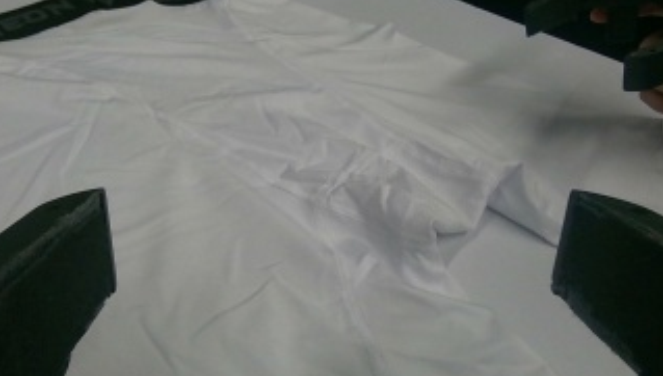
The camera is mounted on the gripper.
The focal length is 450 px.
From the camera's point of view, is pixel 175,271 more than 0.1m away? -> Yes.
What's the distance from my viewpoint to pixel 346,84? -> Approx. 0.334m.
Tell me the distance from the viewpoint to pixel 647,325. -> Approx. 0.073m.
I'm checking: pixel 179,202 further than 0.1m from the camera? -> Yes.
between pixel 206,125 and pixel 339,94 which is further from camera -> Pixel 339,94.
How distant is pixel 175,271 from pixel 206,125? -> Approx. 0.103m.
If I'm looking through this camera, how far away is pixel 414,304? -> Approx. 0.194m.
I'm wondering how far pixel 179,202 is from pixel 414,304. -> Approx. 0.115m.
